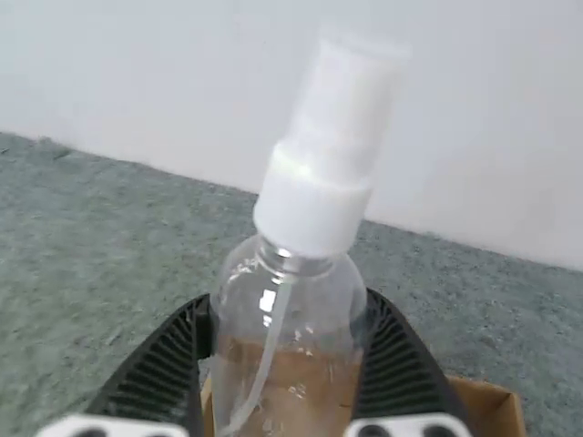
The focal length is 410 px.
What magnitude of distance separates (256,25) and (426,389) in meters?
0.359

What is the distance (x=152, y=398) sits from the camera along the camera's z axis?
0.085m

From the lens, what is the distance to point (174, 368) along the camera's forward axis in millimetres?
93

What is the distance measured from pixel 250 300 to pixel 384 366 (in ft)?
0.127

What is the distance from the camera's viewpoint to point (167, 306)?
0.356m

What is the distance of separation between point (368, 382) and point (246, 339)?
1.46 inches

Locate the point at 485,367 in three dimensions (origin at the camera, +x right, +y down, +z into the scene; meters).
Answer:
(0.159, 0.127, 0.353)

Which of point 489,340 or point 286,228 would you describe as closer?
point 286,228

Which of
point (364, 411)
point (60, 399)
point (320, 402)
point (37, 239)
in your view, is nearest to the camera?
point (364, 411)

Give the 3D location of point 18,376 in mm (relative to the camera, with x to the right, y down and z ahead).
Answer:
(-208, 117, 303)

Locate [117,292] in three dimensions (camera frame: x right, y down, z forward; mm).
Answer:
(-161, 65, 363)

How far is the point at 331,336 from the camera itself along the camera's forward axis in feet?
0.373

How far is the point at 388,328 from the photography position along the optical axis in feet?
0.361

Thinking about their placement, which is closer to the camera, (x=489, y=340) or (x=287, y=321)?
(x=287, y=321)

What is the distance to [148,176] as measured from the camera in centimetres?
48.5

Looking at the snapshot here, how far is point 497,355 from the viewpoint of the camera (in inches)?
14.08

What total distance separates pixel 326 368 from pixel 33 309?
0.327m

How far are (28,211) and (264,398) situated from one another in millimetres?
423

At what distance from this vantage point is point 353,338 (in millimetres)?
116

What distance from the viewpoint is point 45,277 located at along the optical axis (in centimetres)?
37.1

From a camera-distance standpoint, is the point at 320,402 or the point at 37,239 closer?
the point at 320,402

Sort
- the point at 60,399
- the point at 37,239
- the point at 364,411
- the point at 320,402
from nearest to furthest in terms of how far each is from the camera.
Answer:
the point at 364,411
the point at 320,402
the point at 60,399
the point at 37,239
